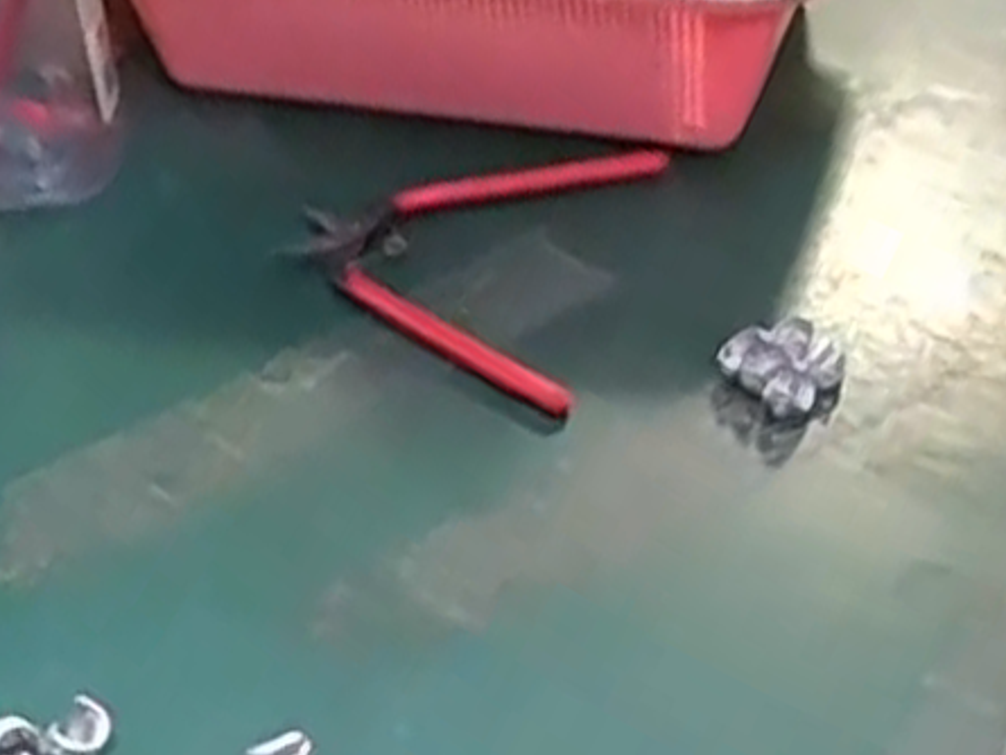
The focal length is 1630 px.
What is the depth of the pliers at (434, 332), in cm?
57.3
